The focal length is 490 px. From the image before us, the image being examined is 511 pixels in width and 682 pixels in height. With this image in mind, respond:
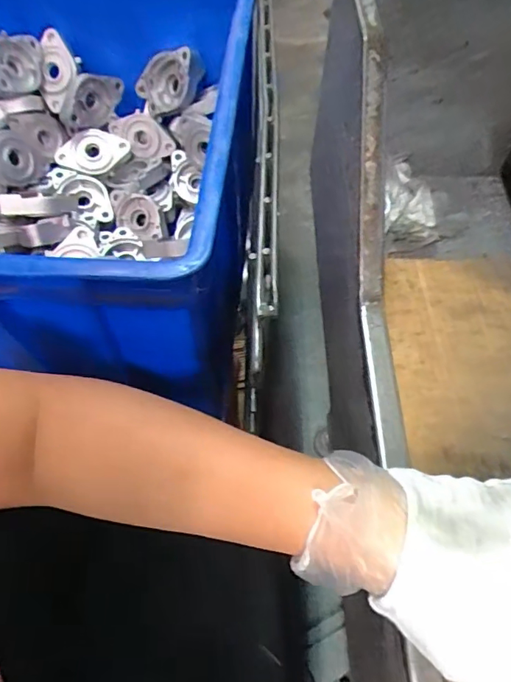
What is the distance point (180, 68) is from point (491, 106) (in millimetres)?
397

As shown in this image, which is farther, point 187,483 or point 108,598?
point 108,598

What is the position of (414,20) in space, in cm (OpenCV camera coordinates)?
(16.2, -32.5, 49.8)

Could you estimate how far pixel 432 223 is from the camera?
548 mm

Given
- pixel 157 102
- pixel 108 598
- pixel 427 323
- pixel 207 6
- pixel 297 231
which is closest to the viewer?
pixel 427 323

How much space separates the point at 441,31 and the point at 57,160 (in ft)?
1.628

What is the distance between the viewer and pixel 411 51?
51.8cm

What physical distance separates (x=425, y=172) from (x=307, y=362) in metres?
0.800

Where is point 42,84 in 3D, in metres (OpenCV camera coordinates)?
(-0.286, -0.344, 0.658)

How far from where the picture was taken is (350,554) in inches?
8.87

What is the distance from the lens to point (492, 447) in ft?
1.051

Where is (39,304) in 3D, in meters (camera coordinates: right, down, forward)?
(-0.156, -0.026, 0.353)

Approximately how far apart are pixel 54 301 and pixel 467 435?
0.298 meters

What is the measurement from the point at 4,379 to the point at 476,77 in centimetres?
56.7

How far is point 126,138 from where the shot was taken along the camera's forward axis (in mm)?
713

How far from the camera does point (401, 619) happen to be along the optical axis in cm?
22.1

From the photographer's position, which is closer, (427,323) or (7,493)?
(7,493)

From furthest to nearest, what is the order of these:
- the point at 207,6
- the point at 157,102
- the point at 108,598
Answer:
the point at 157,102 > the point at 207,6 > the point at 108,598

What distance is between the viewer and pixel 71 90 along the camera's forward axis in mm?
662

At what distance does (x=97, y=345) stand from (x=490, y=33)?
0.506 metres

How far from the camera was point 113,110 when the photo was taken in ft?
2.284

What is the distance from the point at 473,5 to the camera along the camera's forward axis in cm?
48.4

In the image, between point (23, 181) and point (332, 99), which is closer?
point (332, 99)
